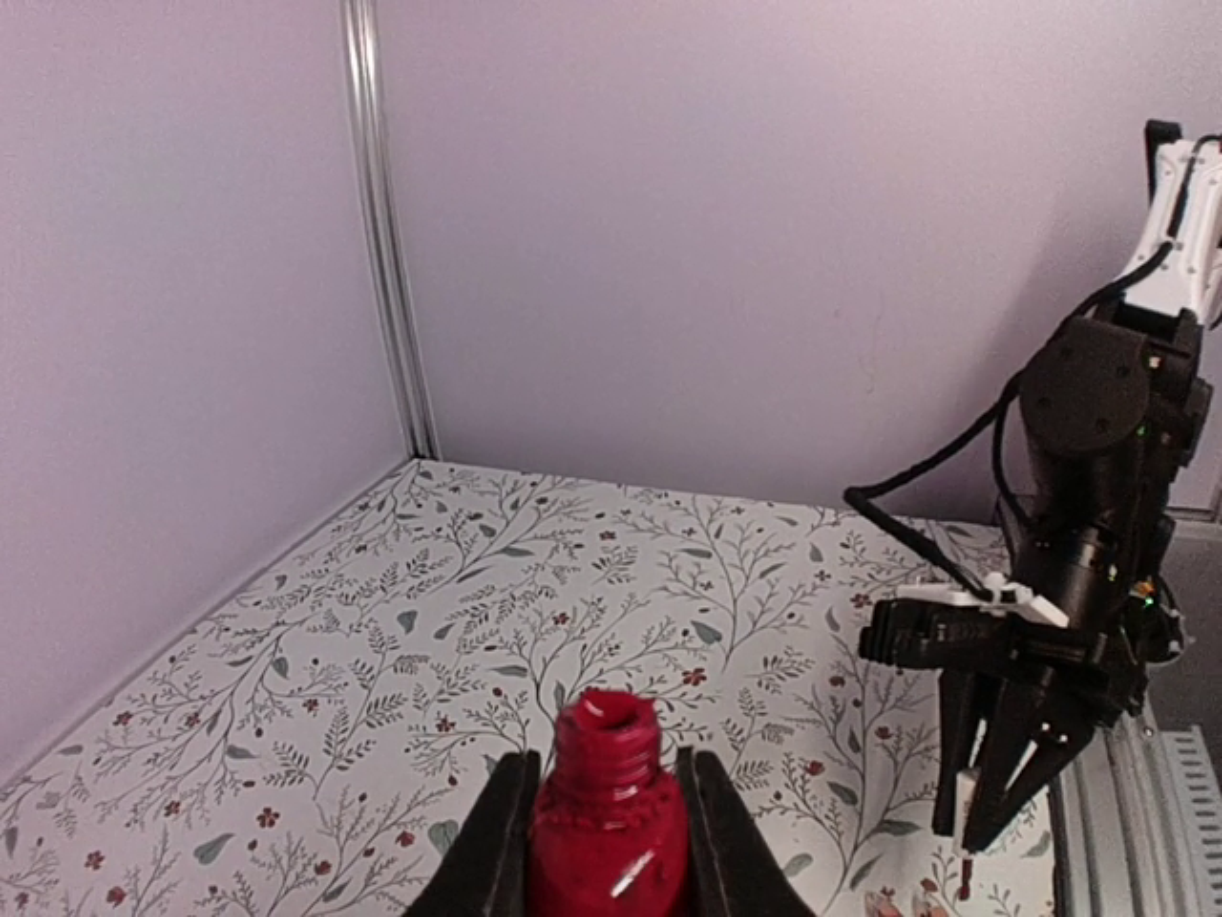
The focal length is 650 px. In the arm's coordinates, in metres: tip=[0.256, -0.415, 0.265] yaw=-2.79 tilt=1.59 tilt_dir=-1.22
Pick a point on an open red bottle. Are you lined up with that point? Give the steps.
Open red bottle: at (608, 824)
Spot straight below the gripper: below the picture
Error right in the picture ~ 0.002 m
Error up in the picture ~ -0.022 m, ignoring height (the point only appears above the landing spot because of the viewpoint)
Picture right, in the arm's axes = (cos(yaw), sin(yaw)) = (cos(-2.79), sin(-2.79)) = (-0.939, -0.344)
Picture up, in the arm's axes = (-sin(yaw), cos(yaw)) = (0.344, -0.939)
Move = error right * picture right + error up * picture up = 0.002 * (-0.939, -0.344) + (-0.022) * (0.344, -0.939) = (-0.009, 0.020) m
New position = tip + move = (0.256, -0.415) + (-0.009, 0.020) = (0.247, -0.395) m
Length of the move = sqrt((-0.009)**2 + 0.020**2) = 0.022 m
Lined up (within 0.02 m)? 0.022 >= 0.02, so no
